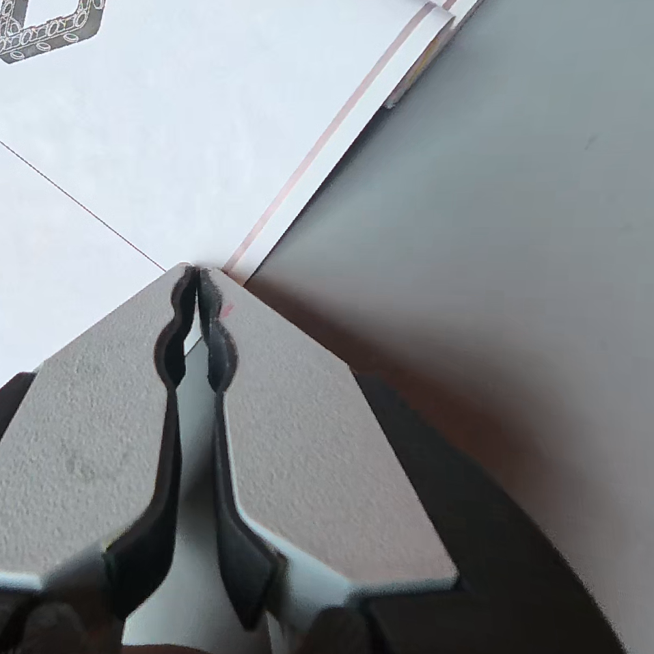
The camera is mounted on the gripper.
Distance of the grey table at 573,165 relative to the surface at 162,596? 158 mm.
Tell which is farther away: the grey table at 573,165 or the instruction booklet at 40,129. The grey table.
Which of the surface at 635,162 and the surface at 263,324 is the camera farther from? The surface at 635,162.
Need depth of the surface at 134,584 from the camera. 69 mm.
How far would I have to move to get from the instruction booklet at 40,129 to the surface at 134,584 in a straight line? 131 mm.
The surface at 162,596 nearer to the lens than the surface at 529,618? Yes or no? No.
Based on this photo, what's the distance between the surface at 305,143 and the surface at 391,266? 41 mm.
What distance separates the surface at 263,324 from the surface at 529,618? 62 mm.
